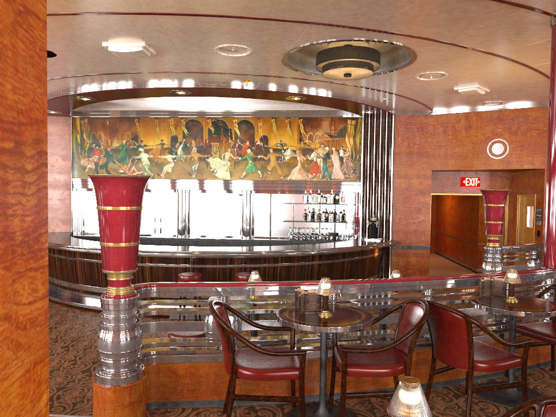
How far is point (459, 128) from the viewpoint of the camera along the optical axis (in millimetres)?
9352

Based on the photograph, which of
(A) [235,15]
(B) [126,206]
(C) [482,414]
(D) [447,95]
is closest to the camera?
(B) [126,206]

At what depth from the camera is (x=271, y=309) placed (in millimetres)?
3501

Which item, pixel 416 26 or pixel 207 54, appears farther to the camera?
pixel 207 54

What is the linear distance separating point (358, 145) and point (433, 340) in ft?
23.2

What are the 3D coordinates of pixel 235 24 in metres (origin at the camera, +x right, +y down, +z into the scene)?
(-0.42, -1.90, 4.80)

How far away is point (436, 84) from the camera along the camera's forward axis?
7.23m

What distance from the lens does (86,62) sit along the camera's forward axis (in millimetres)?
6259

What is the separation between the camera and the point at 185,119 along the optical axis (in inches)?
406

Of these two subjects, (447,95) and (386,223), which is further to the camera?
(386,223)

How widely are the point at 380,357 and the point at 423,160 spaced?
7.12m

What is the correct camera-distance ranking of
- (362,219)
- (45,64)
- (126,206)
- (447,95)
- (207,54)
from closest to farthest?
(45,64), (126,206), (207,54), (447,95), (362,219)

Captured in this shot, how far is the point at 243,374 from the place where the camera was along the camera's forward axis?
293cm

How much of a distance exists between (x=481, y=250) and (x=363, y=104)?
577 cm

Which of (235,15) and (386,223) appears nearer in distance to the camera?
(235,15)

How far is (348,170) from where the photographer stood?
1007cm

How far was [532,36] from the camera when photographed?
5020mm

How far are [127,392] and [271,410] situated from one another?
3.31 ft

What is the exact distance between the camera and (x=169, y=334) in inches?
157

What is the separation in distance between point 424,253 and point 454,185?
5.29ft

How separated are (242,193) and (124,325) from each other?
24.2 feet

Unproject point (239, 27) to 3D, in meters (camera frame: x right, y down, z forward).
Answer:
(-0.39, -1.90, 4.90)

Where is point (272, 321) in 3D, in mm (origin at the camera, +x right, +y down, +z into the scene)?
(-38, 782, 3554)
